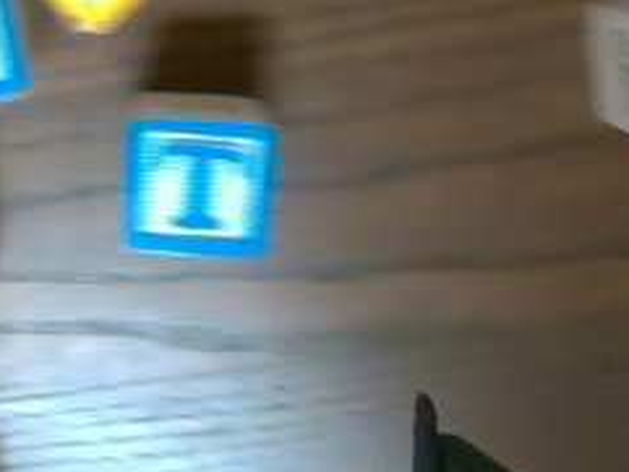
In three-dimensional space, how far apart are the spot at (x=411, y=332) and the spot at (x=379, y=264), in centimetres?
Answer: Roughly 2.2 centimeters.
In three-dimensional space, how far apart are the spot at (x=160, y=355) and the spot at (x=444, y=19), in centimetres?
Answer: Roughly 11.1 centimeters.
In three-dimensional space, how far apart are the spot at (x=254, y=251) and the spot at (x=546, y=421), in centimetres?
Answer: Roughly 10.9 centimeters.
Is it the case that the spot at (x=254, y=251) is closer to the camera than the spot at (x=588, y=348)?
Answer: yes
